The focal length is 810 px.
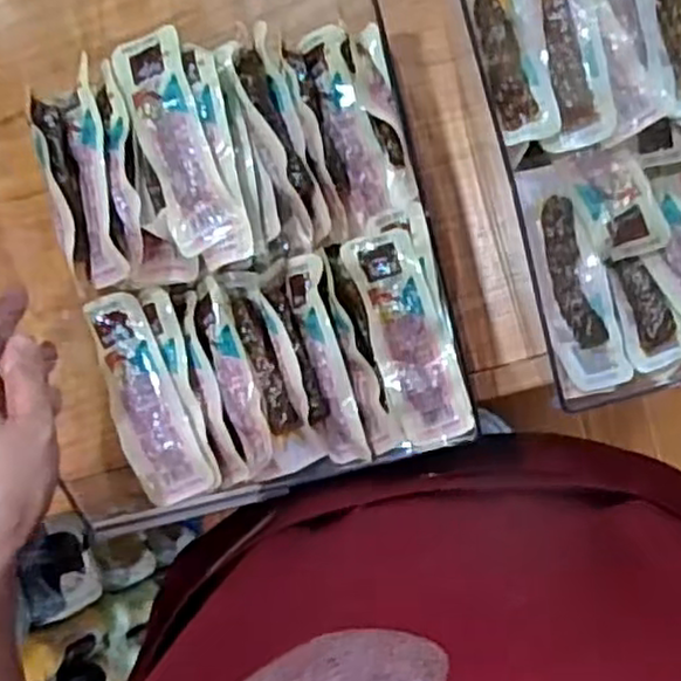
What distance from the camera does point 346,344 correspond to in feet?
1.53

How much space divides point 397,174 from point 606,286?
133 millimetres

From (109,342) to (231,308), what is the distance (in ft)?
0.23

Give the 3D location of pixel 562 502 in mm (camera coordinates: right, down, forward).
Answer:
(106, 78, 374)

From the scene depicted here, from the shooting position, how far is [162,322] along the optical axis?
18.98 inches

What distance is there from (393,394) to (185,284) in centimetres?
14.7

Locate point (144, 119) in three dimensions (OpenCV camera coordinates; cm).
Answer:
(-10.2, -11.5, 45.6)

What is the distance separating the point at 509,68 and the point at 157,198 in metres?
0.20

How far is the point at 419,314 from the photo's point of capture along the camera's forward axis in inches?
17.44

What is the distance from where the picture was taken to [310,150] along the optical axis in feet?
1.52

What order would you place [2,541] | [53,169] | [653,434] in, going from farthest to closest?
[653,434] → [53,169] → [2,541]

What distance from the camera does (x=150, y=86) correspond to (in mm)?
456

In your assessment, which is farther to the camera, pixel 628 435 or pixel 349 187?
pixel 628 435

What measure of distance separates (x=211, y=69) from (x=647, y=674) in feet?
1.24

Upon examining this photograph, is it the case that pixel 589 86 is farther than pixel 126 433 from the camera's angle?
No

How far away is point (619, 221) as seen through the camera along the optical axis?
0.43 meters

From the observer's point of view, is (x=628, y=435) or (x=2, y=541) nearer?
(x=2, y=541)

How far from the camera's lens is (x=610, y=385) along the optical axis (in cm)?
41.9

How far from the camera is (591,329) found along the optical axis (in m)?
0.42

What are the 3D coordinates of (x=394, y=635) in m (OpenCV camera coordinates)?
(0.017, 0.089, 0.235)

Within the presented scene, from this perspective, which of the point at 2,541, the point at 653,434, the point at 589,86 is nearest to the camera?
the point at 2,541

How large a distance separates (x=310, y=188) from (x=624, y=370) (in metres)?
0.20

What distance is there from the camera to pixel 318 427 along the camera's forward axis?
1.572 feet
